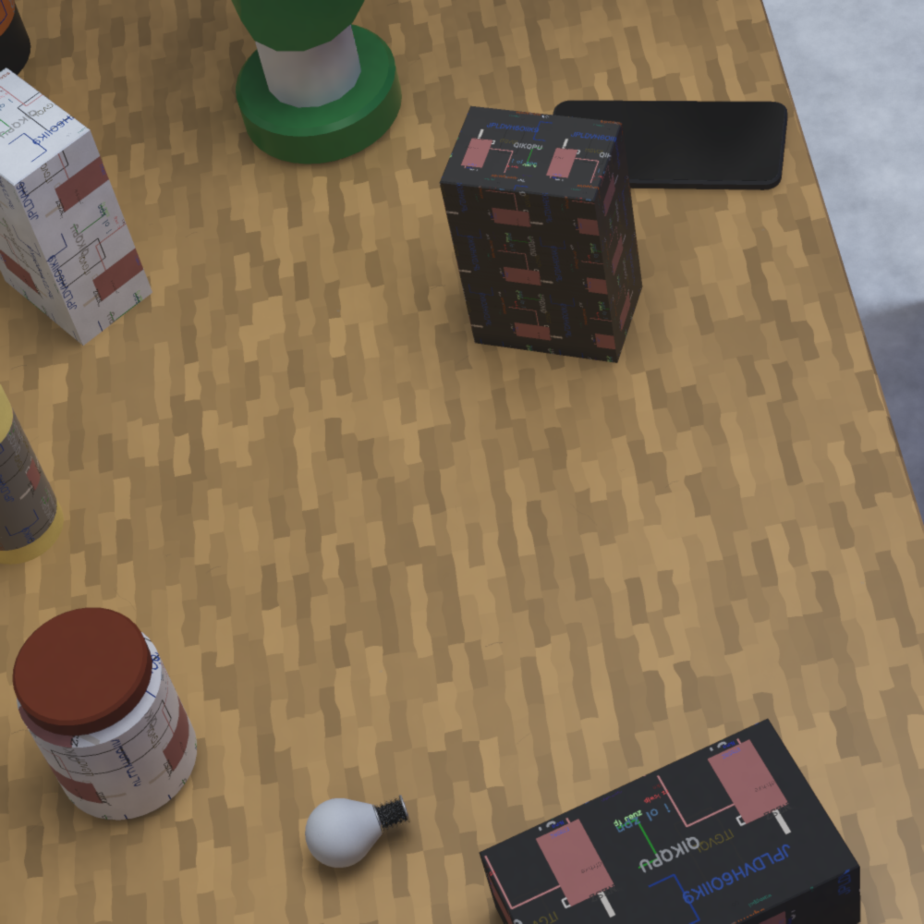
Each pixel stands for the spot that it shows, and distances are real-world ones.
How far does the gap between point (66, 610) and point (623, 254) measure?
0.41m

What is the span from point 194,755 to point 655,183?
504 millimetres

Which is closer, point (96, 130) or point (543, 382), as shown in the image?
point (543, 382)

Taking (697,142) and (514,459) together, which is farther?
(697,142)

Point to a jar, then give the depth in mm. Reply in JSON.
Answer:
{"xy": [104, 713], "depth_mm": 1211}

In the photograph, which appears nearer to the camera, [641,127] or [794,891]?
[794,891]

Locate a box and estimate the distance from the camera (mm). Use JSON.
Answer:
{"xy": [543, 232], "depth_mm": 1359}

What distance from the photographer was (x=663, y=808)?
1176mm

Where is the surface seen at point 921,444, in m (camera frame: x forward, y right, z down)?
(2.347, 0.474, -0.018)

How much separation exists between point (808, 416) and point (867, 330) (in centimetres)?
108.2

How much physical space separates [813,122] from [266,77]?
1204 mm

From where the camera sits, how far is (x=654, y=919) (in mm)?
1139

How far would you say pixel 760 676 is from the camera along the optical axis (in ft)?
4.23

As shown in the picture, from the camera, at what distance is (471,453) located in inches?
55.76

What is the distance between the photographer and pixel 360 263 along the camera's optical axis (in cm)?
152.6

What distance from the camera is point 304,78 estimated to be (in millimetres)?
1552

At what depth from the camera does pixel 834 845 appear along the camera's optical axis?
1.15 metres

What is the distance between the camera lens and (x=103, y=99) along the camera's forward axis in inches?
65.41

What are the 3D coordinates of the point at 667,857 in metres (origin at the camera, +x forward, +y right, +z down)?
(1.159, 0.105, 0.201)
